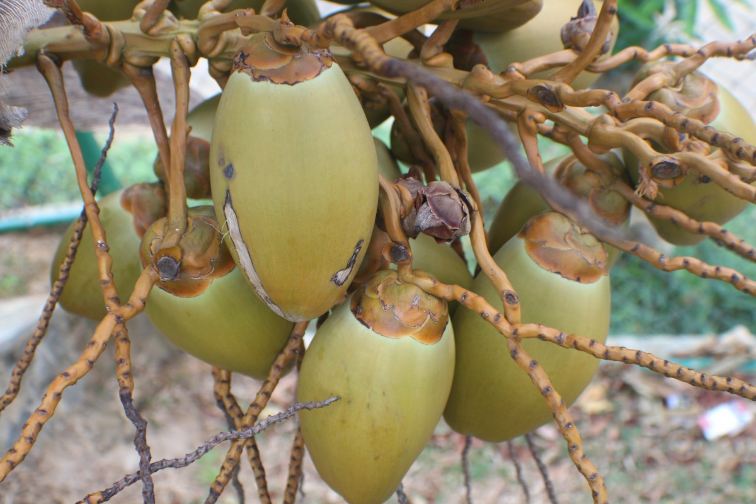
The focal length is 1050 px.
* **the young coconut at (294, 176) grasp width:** 12 centimeters.
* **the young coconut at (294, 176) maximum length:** 22 centimeters.
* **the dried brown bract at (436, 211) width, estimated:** 5 centimeters.
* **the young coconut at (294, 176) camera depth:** 78 centimeters.
